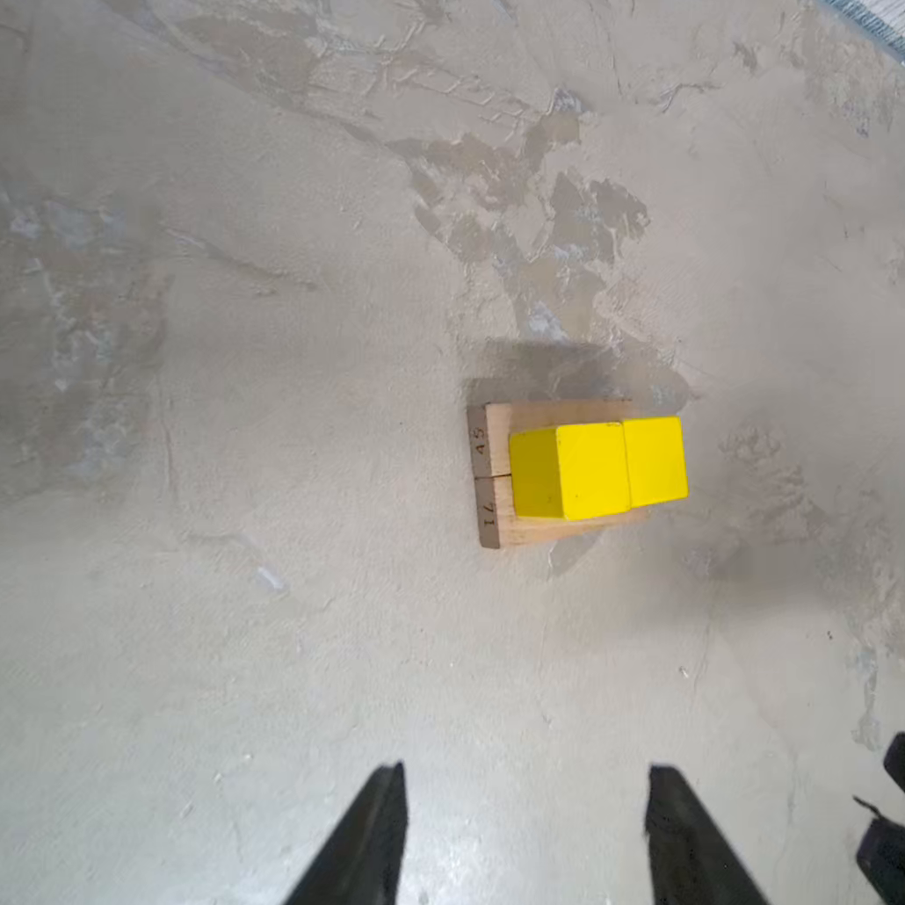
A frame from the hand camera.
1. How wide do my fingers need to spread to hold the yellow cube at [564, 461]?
Approximately 4.0 centimeters
